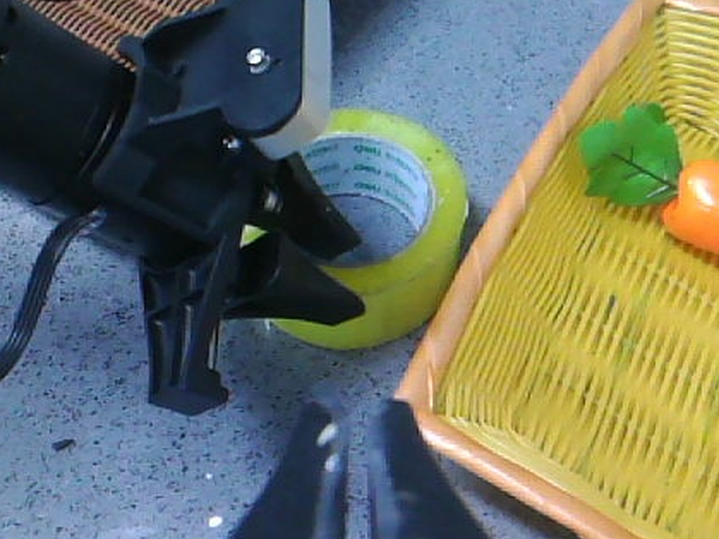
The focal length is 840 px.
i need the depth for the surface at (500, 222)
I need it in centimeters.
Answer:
35.3 cm.
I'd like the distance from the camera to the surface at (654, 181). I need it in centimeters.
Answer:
That's 40.4 cm.
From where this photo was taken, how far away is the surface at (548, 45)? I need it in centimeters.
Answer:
Approximately 50.3 cm.
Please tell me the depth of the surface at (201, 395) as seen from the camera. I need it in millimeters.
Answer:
The surface at (201, 395) sits about 265 mm away.
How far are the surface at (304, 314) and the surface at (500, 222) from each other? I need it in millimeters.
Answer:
Straight line: 93 mm.
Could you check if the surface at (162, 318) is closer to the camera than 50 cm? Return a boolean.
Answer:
True
